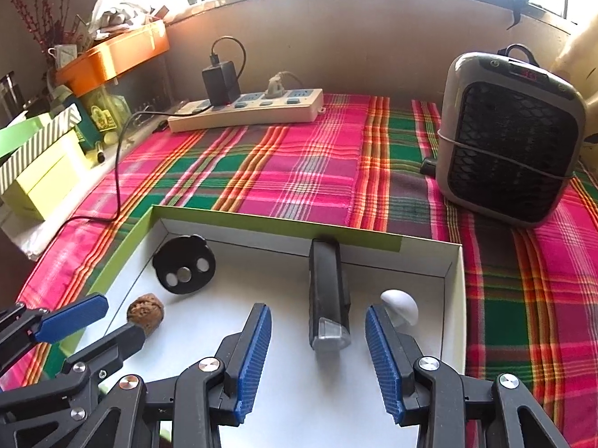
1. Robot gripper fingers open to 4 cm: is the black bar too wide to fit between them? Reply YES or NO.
NO.
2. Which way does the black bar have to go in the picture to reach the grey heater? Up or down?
Up.
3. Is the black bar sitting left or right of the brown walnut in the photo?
Right.
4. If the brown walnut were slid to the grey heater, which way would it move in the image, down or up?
Up.
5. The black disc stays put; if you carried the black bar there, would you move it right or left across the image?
Left.
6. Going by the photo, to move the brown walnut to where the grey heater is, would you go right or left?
Right.
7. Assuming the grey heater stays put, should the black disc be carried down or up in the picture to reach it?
Up.
